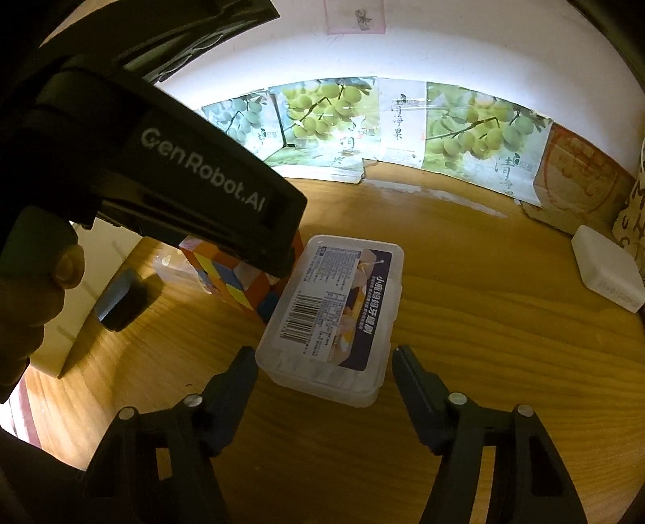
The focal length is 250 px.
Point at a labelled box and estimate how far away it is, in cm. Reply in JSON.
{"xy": [335, 306], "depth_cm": 11.8}
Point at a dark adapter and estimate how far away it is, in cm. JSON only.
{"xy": [119, 298], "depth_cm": 15.9}
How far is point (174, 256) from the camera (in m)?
0.169
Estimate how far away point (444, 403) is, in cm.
7.2
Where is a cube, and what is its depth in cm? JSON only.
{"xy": [242, 282], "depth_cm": 12.2}
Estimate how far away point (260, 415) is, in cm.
12.1
